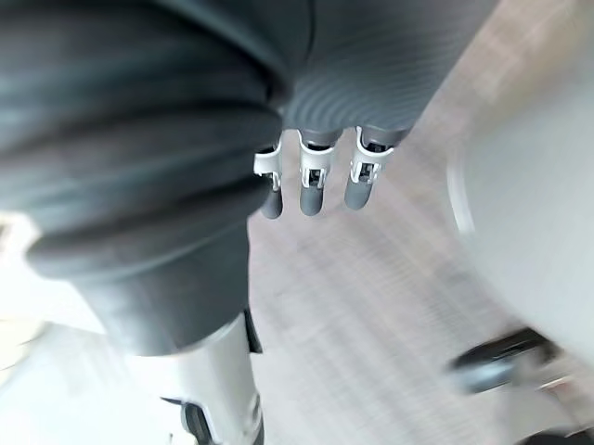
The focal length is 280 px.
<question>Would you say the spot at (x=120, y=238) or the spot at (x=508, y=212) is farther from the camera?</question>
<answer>the spot at (x=508, y=212)</answer>
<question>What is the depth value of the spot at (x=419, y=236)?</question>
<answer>~51.3 cm</answer>
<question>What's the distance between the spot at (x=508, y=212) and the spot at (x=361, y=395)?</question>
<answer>~51.2 cm</answer>
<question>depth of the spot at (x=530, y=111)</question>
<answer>~13.9 cm</answer>
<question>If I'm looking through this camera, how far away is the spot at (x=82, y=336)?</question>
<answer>~88.7 cm</answer>
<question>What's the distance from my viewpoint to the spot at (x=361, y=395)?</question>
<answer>~55.1 cm</answer>
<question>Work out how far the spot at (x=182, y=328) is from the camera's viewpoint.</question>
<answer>~6.3 cm</answer>
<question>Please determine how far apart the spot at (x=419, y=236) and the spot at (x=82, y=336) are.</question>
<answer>~101.4 cm</answer>
